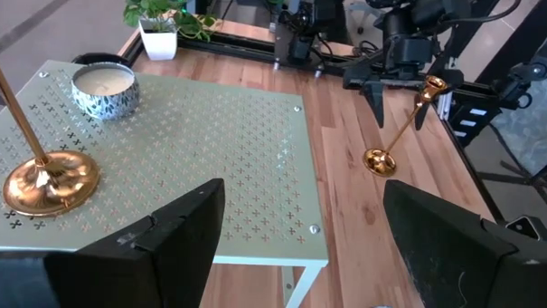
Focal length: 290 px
For the fingertips to be even with the gold holder at (51, 184), the arm must advance 11.1 centimeters.
To center on the gold holder at (51, 184), the arm must translate left.
